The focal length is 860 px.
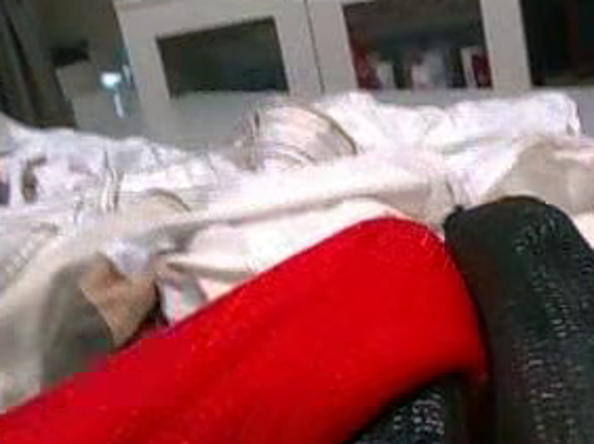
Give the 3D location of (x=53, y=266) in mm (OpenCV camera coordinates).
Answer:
(-110, 19, 395)

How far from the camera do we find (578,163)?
42.1 cm

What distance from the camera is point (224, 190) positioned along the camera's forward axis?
407 millimetres

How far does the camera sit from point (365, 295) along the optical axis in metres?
0.067

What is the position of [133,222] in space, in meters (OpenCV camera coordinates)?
(-0.075, -0.001, 0.398)

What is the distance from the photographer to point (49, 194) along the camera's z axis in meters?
0.724

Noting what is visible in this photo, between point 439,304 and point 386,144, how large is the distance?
603 mm

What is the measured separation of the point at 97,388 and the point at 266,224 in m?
0.334

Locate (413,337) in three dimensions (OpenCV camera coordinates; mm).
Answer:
(9, 9, 66)

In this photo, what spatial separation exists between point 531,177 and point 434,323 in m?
0.361

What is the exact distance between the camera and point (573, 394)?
0.198ft

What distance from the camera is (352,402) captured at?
0.201ft

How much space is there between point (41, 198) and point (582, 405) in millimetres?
706

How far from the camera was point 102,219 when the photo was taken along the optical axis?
1.356 feet

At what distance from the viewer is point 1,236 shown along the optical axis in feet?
1.821

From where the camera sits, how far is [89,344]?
1.264ft

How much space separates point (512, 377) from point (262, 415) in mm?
20

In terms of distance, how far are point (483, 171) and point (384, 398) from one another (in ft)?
1.156
